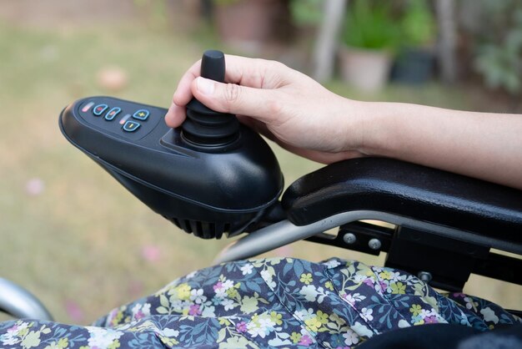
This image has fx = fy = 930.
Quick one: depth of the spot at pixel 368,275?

Approximately 63.0 centimetres.

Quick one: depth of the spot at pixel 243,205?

Approximately 63.2 centimetres.

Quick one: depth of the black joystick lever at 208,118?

Approximately 62.6 centimetres.

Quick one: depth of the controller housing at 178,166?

Approximately 62.2 centimetres.

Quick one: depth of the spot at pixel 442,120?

Approximately 64.4 centimetres.

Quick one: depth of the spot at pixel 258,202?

Approximately 63.7 centimetres.

